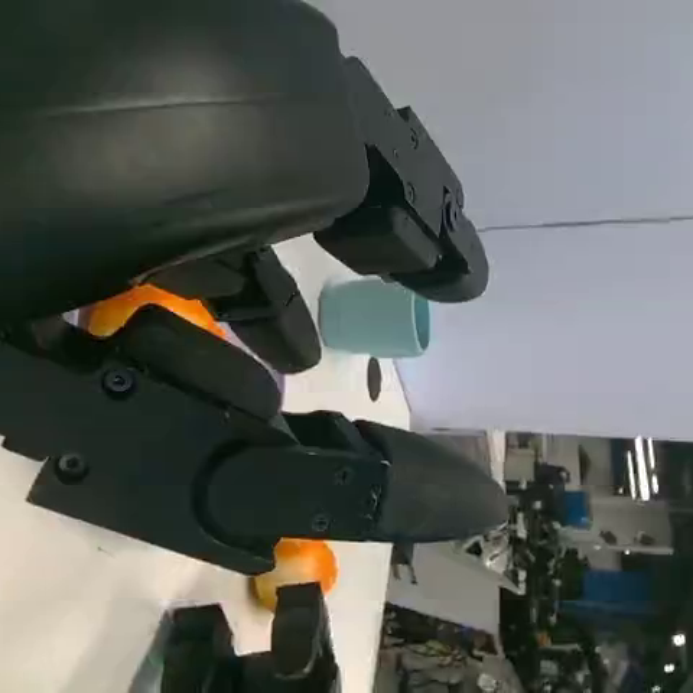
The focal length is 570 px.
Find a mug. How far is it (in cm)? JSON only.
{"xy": [373, 318], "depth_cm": 53.2}
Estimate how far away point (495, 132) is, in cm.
51.8
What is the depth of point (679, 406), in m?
0.714
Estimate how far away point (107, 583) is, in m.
0.285
